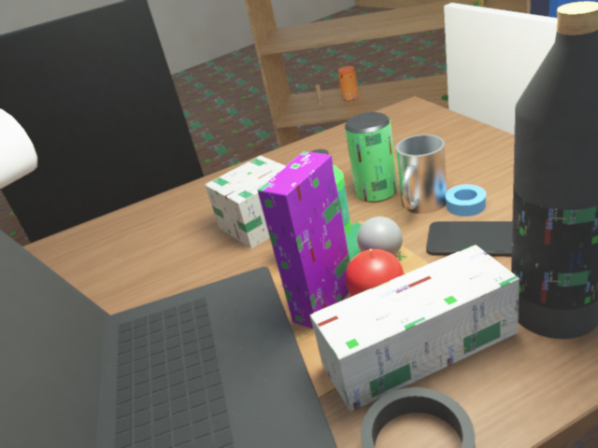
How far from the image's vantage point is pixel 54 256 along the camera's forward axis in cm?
87.9

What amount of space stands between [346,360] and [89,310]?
13.61 inches

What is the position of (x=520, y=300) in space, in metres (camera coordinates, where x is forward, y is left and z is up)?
(0.557, -0.226, -0.078)

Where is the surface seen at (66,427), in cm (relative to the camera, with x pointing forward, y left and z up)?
(50.1, 21.3, -18.7)

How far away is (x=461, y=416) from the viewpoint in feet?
1.543

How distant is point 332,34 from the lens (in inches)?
75.40

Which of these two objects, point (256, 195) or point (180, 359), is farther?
point (256, 195)

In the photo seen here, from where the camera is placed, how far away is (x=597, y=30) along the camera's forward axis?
16.37 inches

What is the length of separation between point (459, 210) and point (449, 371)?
0.276m

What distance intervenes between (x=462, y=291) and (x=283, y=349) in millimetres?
199

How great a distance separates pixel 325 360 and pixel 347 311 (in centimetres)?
5.9

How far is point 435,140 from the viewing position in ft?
2.526

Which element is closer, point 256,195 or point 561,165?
point 561,165

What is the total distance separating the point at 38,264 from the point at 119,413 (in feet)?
0.661

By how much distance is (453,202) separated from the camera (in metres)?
0.756

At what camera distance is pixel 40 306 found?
0.583m

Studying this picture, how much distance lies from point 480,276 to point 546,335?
3.81 inches

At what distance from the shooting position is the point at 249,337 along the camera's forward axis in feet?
2.023

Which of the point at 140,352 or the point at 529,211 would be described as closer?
the point at 529,211

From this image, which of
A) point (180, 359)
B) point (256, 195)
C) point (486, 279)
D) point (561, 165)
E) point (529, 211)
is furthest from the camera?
point (256, 195)

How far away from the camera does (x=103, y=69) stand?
5.479 ft

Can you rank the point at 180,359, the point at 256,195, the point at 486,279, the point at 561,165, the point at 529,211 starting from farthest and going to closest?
the point at 256,195
the point at 180,359
the point at 486,279
the point at 529,211
the point at 561,165

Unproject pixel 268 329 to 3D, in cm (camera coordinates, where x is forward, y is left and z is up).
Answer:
(62.1, 3.4, -12.0)
